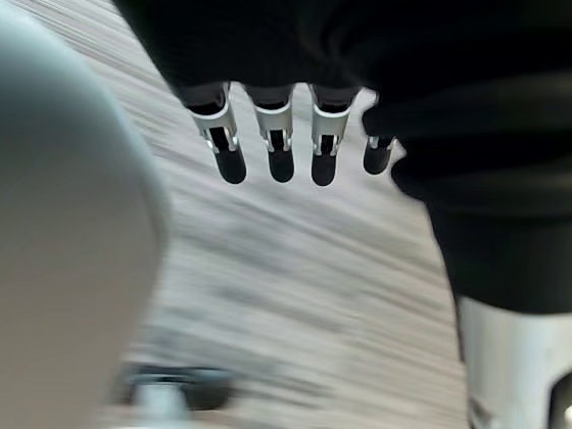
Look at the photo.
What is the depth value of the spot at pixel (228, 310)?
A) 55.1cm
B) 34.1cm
A
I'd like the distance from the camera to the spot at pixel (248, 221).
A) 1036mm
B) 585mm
B
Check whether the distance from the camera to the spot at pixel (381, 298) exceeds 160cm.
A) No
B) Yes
A
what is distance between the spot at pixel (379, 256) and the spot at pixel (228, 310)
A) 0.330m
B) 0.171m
A
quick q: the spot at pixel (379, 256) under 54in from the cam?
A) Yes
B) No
A
